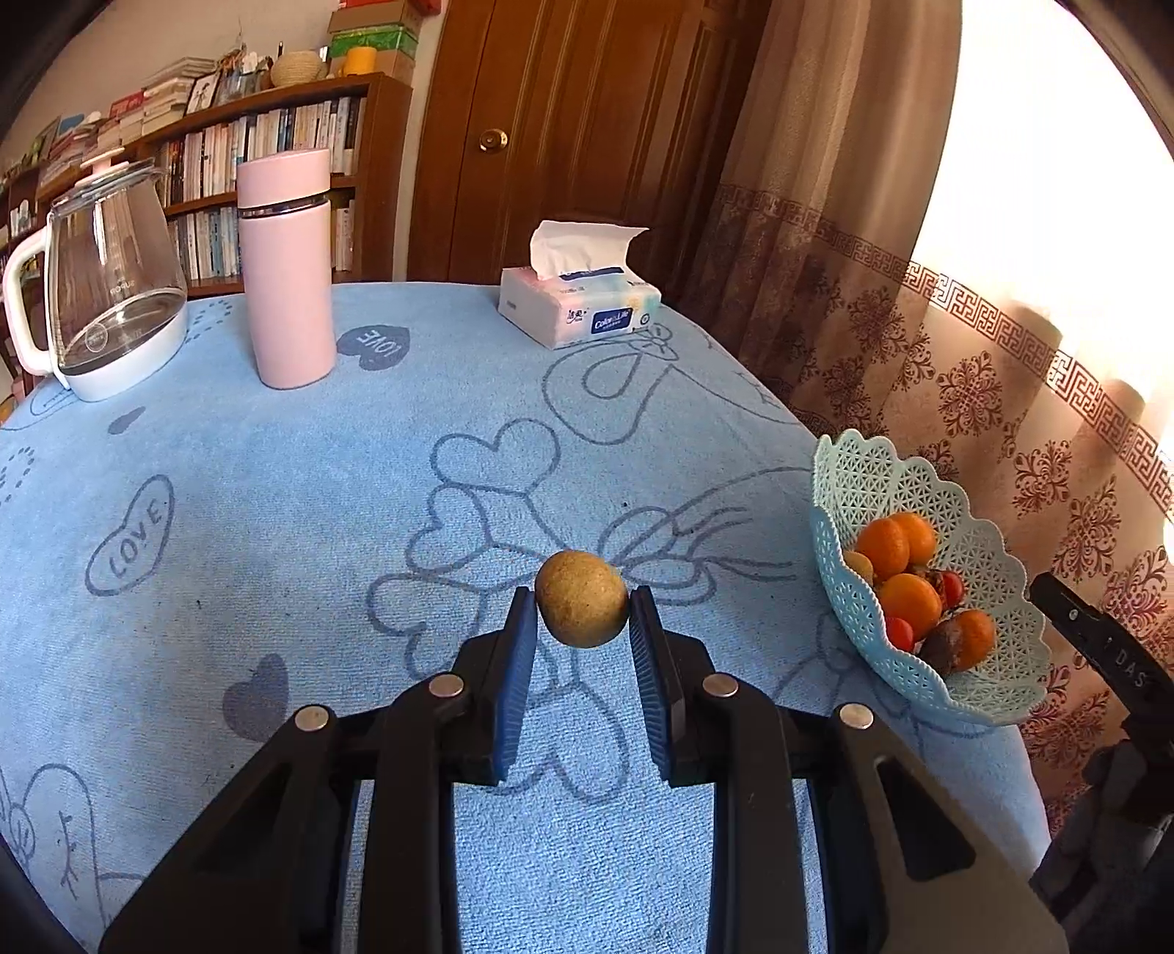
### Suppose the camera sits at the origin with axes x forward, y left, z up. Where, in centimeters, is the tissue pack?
(35.5, 0.3, 14.1)

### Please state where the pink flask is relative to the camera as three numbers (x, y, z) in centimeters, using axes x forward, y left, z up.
(21.1, 18.2, 13.3)

